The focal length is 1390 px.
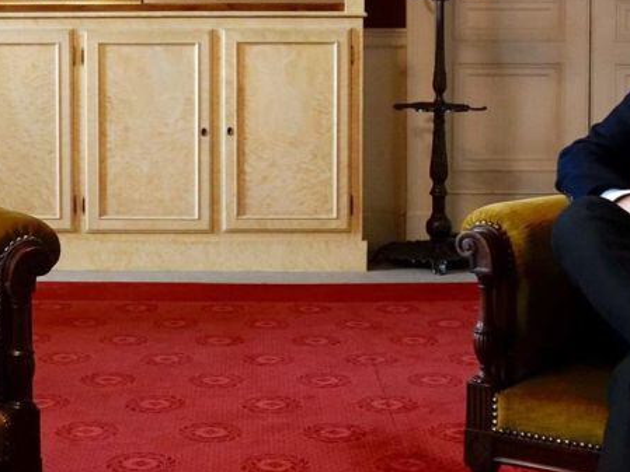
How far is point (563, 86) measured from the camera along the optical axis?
17.8 ft

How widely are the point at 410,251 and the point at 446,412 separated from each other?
2095 mm

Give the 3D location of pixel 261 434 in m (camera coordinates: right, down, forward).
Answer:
(-0.11, 0.41, 2.86)

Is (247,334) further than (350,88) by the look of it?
No

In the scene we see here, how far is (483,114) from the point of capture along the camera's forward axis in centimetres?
542

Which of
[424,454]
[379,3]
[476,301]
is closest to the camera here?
[424,454]

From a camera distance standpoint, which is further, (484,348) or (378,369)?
(378,369)

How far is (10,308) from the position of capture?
71.9 inches

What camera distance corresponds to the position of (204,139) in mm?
4892

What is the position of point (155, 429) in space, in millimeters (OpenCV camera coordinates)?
(-332, 401, 2888)

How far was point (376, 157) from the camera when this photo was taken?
17.7ft

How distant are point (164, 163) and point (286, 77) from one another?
529mm

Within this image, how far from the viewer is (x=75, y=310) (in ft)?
13.7

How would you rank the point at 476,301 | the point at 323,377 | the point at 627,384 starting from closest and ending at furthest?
the point at 627,384 → the point at 323,377 → the point at 476,301

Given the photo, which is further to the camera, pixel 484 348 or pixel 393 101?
pixel 393 101

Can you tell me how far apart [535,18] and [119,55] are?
1.64m

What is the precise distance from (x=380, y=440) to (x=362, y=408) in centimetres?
25

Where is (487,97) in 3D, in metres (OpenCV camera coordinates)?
(0.67, -0.54, 5.41)

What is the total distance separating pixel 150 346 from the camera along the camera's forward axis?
3685 mm

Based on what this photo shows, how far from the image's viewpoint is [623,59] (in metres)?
5.42

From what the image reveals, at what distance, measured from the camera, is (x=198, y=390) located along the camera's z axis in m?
3.22

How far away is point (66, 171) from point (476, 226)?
317 centimetres

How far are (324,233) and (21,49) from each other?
126 centimetres
